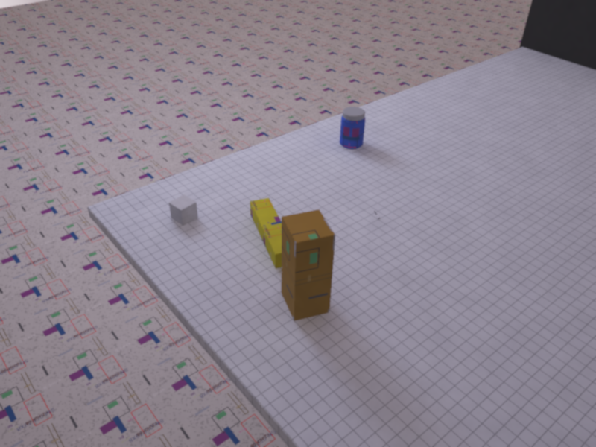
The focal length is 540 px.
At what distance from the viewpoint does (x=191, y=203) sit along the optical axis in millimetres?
1175

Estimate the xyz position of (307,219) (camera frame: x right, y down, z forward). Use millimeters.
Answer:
(16, -7, 908)

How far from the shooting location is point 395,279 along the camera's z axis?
1060 millimetres

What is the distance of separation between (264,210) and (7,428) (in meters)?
1.01

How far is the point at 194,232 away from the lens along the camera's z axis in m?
1.16

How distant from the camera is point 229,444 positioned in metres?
1.49

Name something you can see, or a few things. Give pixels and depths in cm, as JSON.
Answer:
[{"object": "jar", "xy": [352, 127], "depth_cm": 141.8}, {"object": "cube", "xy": [183, 209], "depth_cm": 116.1}, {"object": "box", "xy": [268, 228], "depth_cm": 111.8}]

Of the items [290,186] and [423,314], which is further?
[290,186]

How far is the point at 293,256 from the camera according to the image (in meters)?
0.89

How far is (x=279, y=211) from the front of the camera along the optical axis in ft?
4.04

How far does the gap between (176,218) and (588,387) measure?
83.8 cm

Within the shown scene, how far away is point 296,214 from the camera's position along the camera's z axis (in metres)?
0.92

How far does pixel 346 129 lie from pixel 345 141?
0.04m

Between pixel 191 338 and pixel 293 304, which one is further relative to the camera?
pixel 191 338

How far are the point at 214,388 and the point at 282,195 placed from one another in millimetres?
695

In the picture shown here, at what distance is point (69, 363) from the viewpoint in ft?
5.55

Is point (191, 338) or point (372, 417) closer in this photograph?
point (372, 417)

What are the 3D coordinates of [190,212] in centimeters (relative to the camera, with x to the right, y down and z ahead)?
(-23.3, -2.3, 118.1)
